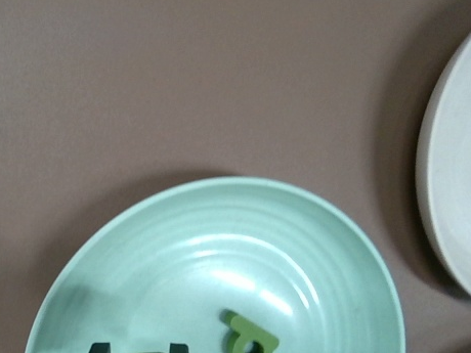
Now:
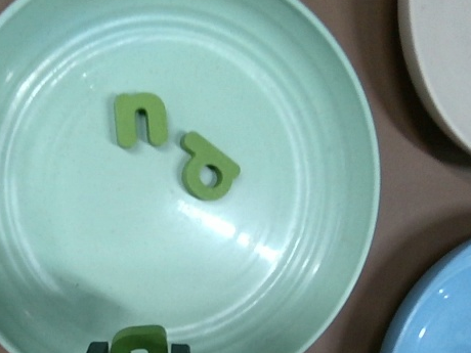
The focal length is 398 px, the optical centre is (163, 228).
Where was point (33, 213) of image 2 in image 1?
out of view
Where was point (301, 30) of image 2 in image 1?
[330, 221]
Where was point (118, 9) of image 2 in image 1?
[168, 220]
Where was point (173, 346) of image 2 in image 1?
on the gripper
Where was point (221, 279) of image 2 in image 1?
out of view
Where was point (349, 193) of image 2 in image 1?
[377, 350]
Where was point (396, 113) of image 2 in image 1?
[414, 259]
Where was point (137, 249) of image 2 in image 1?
out of view
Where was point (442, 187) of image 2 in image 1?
[459, 318]
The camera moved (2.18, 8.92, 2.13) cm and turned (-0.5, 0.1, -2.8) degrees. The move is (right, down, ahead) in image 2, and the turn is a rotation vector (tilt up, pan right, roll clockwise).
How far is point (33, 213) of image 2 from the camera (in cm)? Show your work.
In image 1: out of view, so can't triangulate
Estimated depth: about 17.9 cm
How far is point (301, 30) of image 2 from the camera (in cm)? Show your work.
In image 1: (330, 221)
Lens distortion: small
Corrected for the turn = (330, 221) rotated by (0.5, -0.1, 2.8) degrees = (329, 226)
Shift in y = 226 - 30 = 196 px
Pixels from centre = 226 - 228 = -2 px
Depth = (focal length * move down - pixels from centre * move ahead) / shift = (398 * 8.92 - (-2) * 2.13) / 196 = (3550.16 - (-4.26)) / 196 = 3554.42 / 196 = 18.1 cm
